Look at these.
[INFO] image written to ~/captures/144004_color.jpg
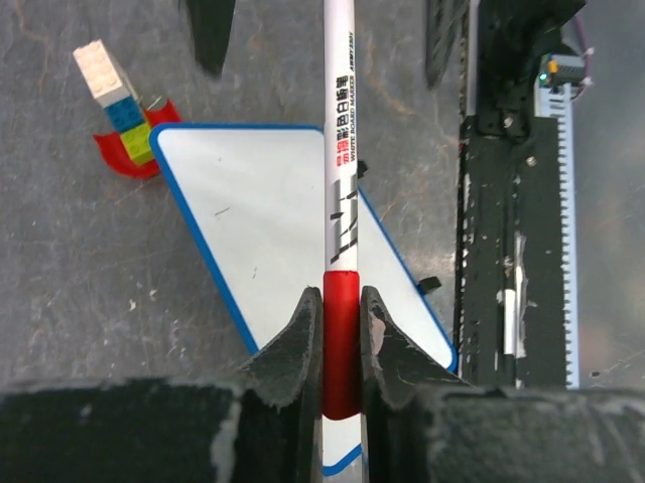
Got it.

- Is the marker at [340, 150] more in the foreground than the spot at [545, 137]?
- Yes
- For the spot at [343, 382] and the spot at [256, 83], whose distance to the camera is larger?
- The spot at [256, 83] is more distant.
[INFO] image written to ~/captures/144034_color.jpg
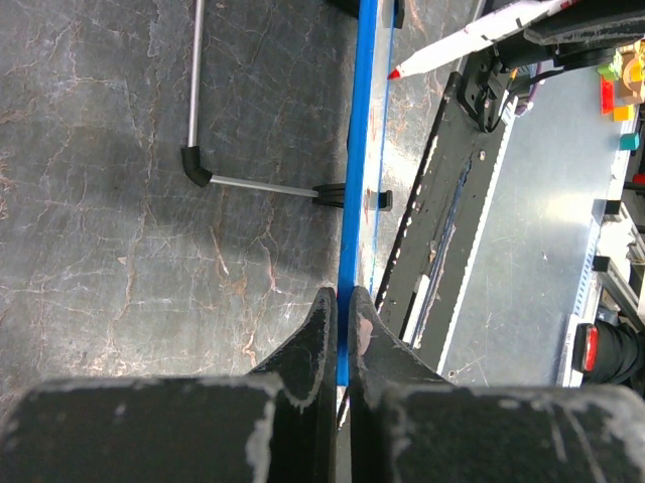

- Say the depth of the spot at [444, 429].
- Approximately 3.1 centimeters.
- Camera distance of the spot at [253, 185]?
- Approximately 30.0 centimeters.
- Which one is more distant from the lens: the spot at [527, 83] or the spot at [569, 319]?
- I'd go with the spot at [569, 319].
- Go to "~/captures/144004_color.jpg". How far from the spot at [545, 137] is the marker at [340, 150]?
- About 46.6 centimeters apart.
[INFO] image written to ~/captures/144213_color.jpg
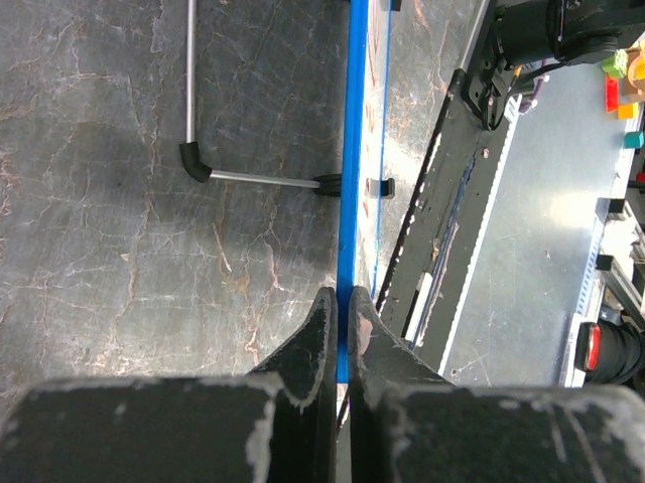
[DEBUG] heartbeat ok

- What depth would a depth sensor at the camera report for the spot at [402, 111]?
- About 39.0 centimeters.
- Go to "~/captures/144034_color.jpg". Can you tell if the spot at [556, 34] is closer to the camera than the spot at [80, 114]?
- Yes
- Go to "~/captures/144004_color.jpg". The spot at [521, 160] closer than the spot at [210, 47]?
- No
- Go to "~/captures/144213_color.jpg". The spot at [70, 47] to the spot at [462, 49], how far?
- Just about 36.4 centimeters.
